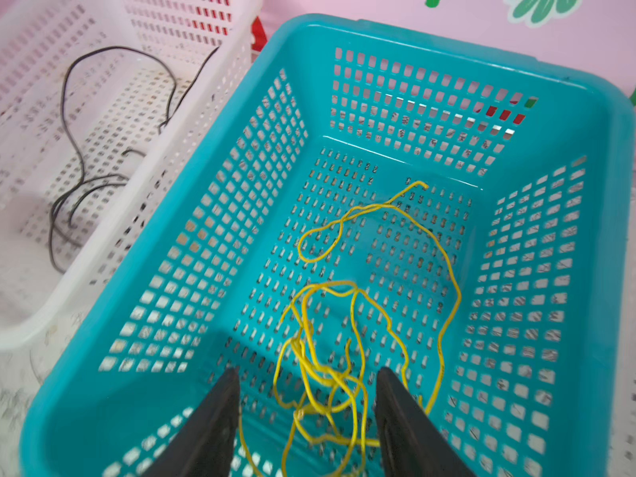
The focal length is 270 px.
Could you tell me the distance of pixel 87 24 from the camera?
31.3 cm

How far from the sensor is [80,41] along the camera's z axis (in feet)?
1.027

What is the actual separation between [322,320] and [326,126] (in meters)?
0.193

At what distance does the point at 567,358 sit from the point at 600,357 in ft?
0.041

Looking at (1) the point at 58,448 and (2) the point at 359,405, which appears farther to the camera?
(2) the point at 359,405

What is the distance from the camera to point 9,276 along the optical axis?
0.923 feet

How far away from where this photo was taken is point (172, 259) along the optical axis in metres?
0.184

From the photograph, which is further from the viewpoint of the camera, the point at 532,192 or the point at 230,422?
the point at 532,192

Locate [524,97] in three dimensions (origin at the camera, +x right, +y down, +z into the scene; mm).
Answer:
(156, -100, 206)

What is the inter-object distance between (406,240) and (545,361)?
13.3 centimetres

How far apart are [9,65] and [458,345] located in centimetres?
51.2

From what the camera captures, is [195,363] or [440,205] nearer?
[195,363]

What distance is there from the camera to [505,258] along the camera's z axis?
21.7cm

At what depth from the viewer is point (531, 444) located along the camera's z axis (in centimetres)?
14.2

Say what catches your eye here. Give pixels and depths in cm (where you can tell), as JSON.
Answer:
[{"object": "teal basket", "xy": [607, 247], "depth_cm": 14.9}, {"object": "yellow cable", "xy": [333, 284]}]

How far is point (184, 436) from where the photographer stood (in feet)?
0.214

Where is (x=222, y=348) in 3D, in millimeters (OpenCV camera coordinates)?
(-88, 93, 242)

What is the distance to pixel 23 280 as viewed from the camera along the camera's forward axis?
0.279m
